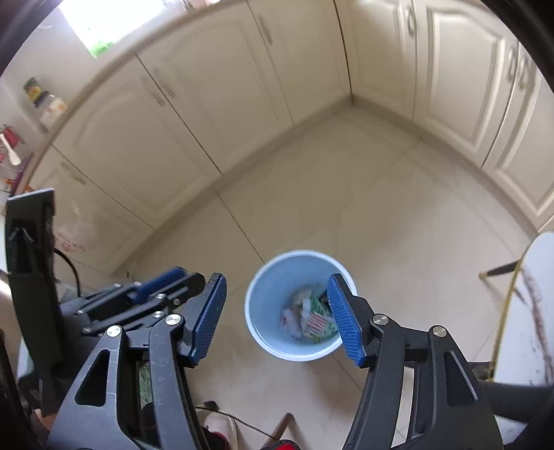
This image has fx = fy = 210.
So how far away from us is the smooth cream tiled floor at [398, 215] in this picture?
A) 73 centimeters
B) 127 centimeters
A) 73 centimeters
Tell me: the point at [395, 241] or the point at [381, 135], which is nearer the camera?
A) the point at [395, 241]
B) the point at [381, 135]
A) the point at [395, 241]
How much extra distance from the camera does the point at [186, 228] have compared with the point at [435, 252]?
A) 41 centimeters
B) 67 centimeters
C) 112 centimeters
A) 41 centimeters
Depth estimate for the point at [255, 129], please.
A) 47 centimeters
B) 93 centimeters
B) 93 centimeters
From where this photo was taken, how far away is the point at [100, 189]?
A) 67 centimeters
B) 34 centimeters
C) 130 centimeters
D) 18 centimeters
A) 67 centimeters
